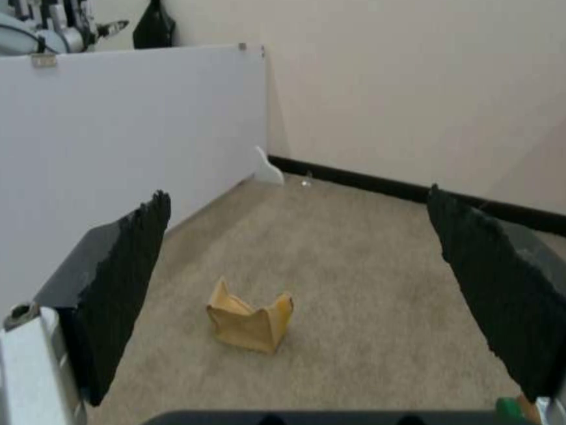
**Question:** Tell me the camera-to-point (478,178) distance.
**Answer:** 41.8 in.

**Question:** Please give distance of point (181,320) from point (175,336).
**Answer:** 1.6 in.

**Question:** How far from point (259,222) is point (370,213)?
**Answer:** 15.2 in.

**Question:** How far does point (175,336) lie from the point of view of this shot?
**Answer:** 25.8 in.

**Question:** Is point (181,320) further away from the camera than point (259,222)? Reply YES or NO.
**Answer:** NO.

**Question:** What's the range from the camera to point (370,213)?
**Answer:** 43.6 in.

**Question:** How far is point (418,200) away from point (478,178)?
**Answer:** 7.6 in.

